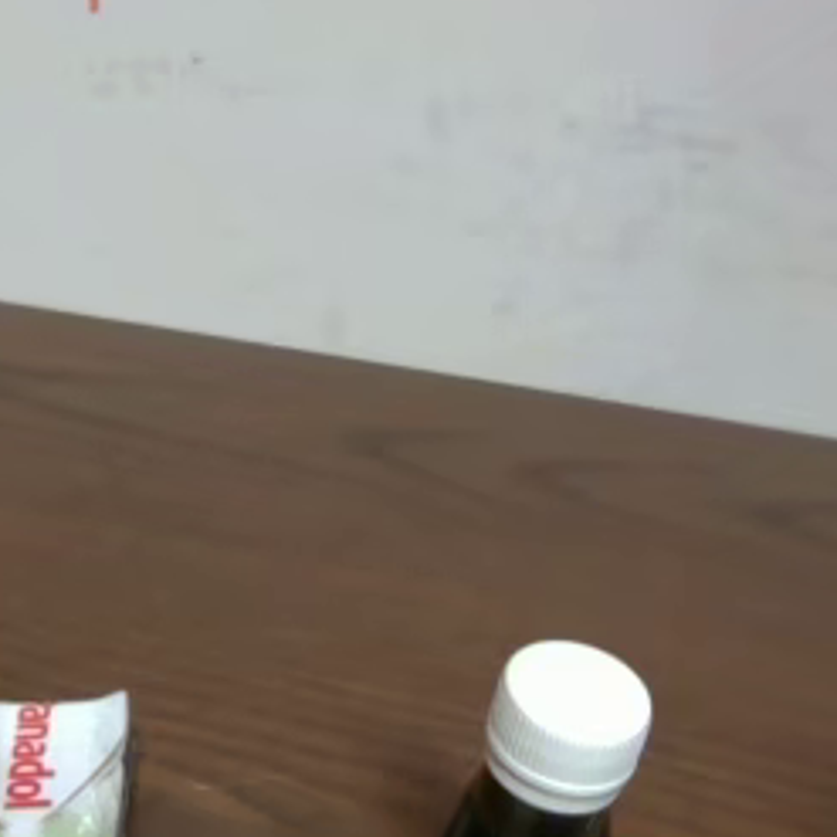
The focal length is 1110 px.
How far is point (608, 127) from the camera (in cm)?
55.4
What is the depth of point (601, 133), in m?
0.56
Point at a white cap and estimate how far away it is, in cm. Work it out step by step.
Position in the image: (570, 703)
Opposite edges: (540, 809), (593, 648)
Size in pixels = sqrt((593 - 540)^2 + (809 - 648)^2) = 169 px
Physical size: about 3.5 cm
Depth = focal length * physical size / size in pixels = 1110 * 3.5 / 169 = 23.0 cm
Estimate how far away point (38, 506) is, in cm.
46.8
